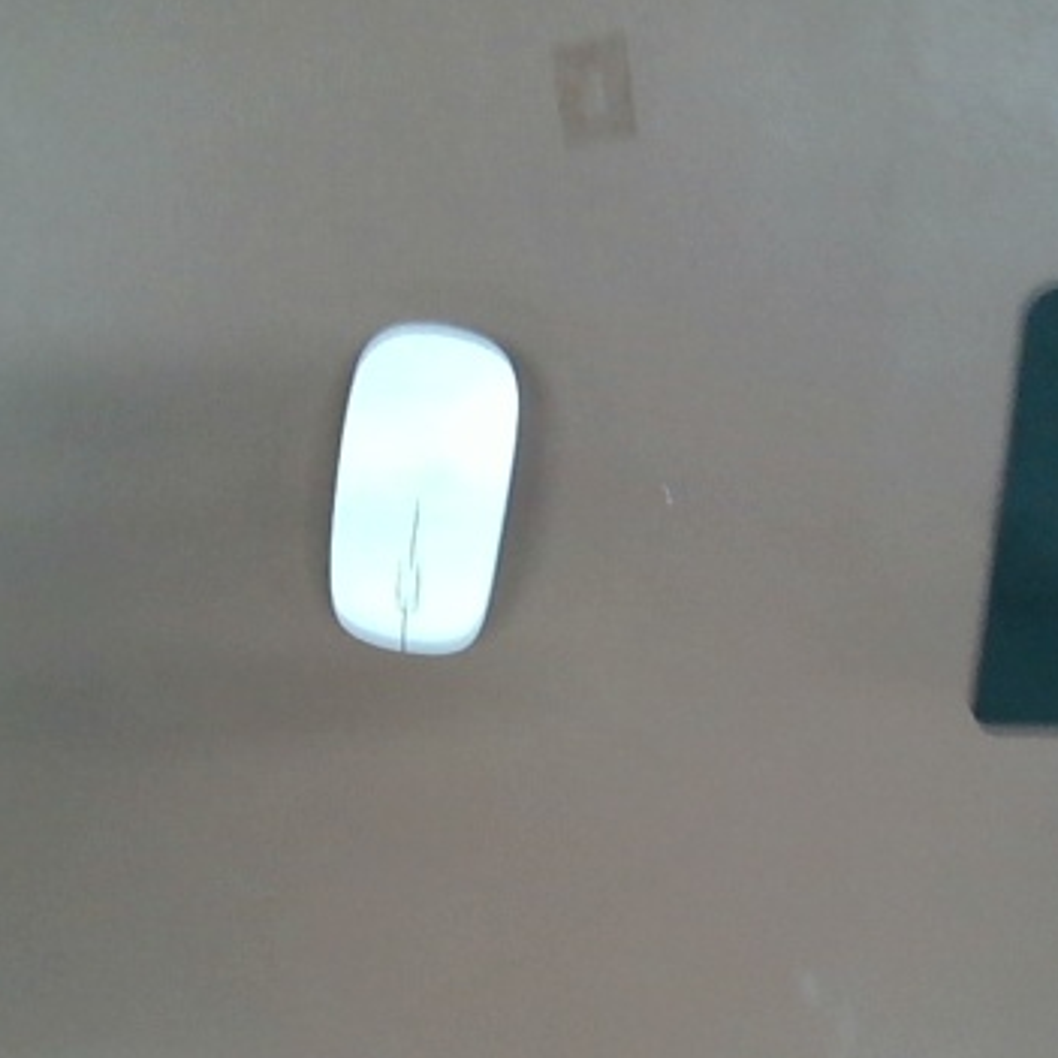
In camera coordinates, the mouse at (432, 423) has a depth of 40.2 cm.
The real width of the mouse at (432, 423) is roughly 6.0 cm.
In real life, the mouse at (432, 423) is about 11.9 cm long.
